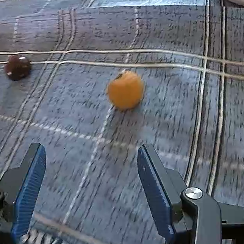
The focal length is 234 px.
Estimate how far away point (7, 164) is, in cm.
18.4
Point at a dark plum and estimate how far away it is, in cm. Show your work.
Pixel: (17, 67)
Endpoints: (18, 54), (18, 80)
Apparent size = 80 - 54 = 26 px
Physical size ≈ 2.7 cm
Depth = focal length · physical size / apparent size = 234 · 2.7 / 26 = 24.3 cm
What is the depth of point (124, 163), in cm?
15.0
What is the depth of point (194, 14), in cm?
19.1
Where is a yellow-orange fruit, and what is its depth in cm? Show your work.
Pixel: (124, 90)
Endpoints: (111, 104), (141, 78)
Apparent size = √((141 - 111)² + (104 - 78)²) = 40 px
Physical size ≈ 2.9 cm
Depth = focal length · physical size / apparent size = 234 · 2.9 / 40 = 17.0 cm
